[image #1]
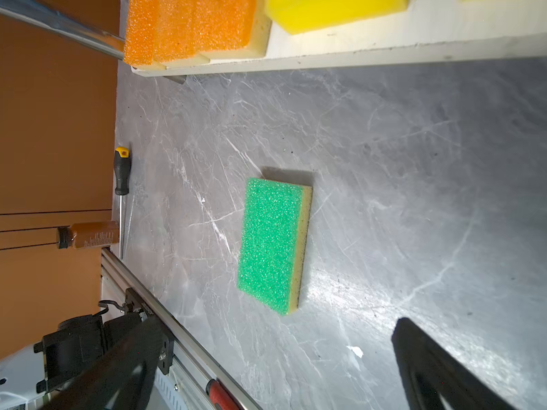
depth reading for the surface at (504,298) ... 13 centimeters
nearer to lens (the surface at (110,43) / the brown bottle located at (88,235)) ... The surface at (110,43)
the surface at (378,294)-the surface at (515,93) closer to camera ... The surface at (515,93)
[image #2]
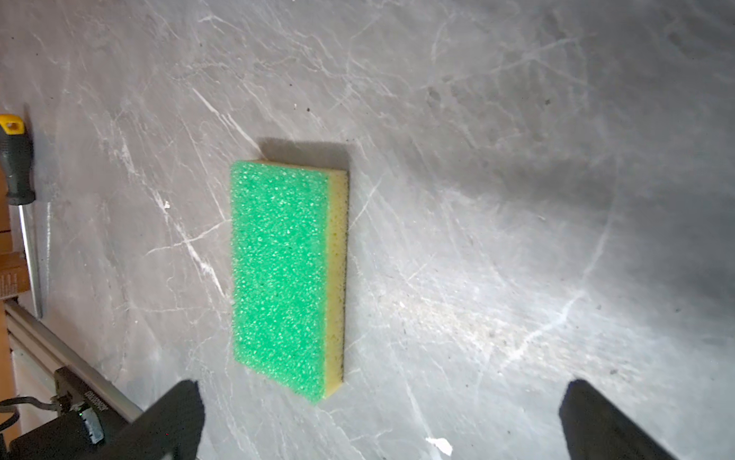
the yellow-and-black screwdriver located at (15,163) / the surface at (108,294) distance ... 20 centimeters
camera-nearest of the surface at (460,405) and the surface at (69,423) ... The surface at (460,405)
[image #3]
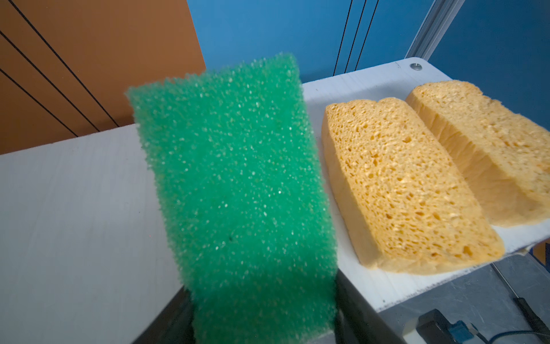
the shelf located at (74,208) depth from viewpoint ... 15 centimeters
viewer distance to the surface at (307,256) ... 8 centimeters
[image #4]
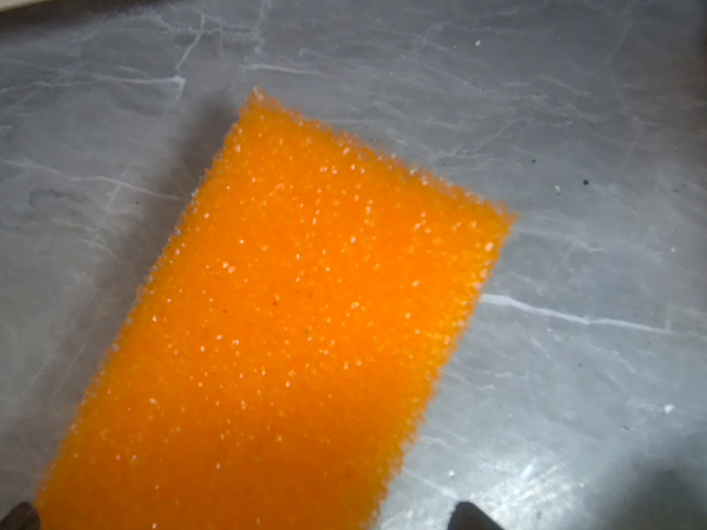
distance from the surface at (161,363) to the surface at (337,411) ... 4 centimeters
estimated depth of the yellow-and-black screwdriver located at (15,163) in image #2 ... 42 centimeters
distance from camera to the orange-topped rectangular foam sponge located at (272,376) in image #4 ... 9 centimeters
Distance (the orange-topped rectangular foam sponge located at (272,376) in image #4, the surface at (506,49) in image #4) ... 13 centimeters
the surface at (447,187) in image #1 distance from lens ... 15 centimeters
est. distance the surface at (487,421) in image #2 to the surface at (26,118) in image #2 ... 56 centimeters
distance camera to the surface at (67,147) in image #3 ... 18 centimeters
